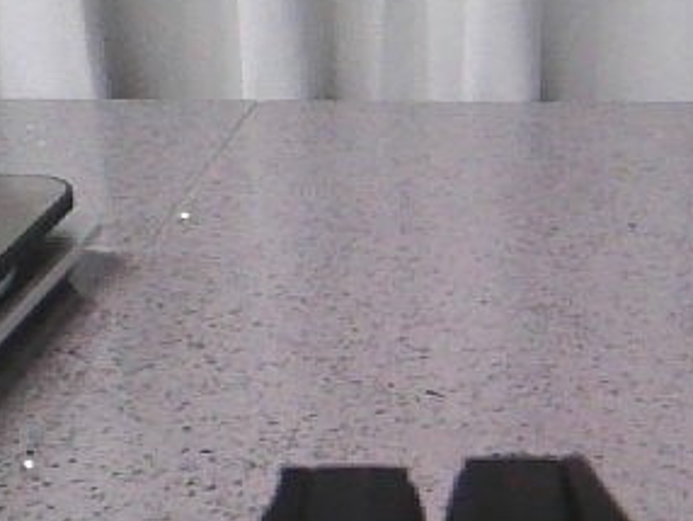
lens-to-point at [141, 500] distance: 0.33 m
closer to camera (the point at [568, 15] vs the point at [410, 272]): The point at [410, 272]
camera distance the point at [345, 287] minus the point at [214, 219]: -0.07 m
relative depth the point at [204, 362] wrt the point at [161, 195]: -0.16 m
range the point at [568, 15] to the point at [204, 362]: 0.41 m
